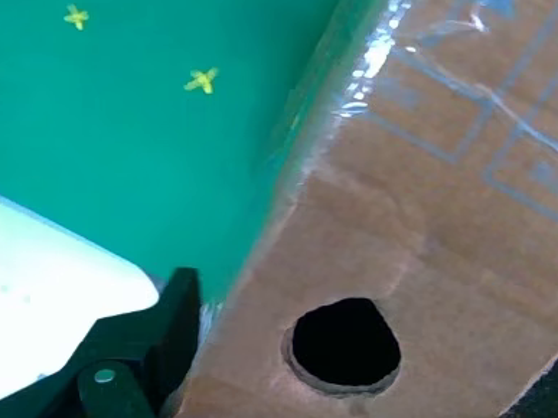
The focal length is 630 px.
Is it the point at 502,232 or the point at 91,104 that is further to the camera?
the point at 91,104

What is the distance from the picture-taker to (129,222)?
1.300ft

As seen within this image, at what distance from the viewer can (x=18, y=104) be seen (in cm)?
37.2

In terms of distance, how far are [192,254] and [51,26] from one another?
153 mm

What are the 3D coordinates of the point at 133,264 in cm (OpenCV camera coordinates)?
(-9.5, 3.7, 41.0)

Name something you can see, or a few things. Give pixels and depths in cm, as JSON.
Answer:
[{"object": "box", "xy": [469, 248], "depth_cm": 10.1}]

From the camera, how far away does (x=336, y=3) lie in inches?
12.43

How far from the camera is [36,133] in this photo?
37.9 centimetres

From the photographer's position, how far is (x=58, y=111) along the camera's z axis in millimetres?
370

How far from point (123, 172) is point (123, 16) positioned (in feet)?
0.295

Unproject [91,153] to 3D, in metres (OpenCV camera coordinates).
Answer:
(-0.112, -0.032, 0.379)

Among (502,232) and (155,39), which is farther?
(155,39)

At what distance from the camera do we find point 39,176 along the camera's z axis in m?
0.391

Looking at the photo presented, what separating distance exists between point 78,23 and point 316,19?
0.127m

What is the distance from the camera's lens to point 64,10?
1.124 feet

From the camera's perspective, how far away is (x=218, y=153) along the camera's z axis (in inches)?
14.39
